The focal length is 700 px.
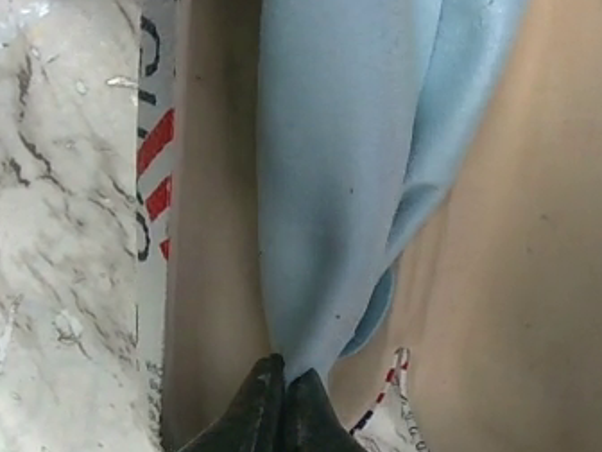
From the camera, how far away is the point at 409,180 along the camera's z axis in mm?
132

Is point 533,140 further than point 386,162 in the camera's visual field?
Yes

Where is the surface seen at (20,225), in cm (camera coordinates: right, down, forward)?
(-6.6, 0.0, 16.8)

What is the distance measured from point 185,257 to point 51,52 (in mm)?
65

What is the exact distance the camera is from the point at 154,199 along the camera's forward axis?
0.12 meters

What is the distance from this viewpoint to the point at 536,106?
0.14 metres

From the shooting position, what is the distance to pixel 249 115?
4.85 inches

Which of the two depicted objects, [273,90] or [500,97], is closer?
[273,90]

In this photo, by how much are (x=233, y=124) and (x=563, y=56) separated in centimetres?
6.6

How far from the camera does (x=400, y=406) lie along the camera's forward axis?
0.17 m

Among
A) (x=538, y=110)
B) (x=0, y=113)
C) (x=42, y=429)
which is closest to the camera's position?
(x=538, y=110)

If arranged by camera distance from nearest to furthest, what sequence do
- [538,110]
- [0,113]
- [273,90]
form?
1. [273,90]
2. [538,110]
3. [0,113]

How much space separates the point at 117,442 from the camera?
18.1 centimetres

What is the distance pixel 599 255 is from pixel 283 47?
76mm

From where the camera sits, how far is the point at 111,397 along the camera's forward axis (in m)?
0.18

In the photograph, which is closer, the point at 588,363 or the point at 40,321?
the point at 588,363

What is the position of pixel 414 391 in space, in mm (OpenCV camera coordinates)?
(27, 40, 166)

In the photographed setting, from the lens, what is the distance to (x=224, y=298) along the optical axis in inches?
5.18

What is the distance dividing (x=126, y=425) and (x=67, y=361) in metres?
0.02

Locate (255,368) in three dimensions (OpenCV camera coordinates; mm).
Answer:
(-9, 28, 137)

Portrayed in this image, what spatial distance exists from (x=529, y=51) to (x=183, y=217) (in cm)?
7.4

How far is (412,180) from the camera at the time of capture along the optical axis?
13.3cm
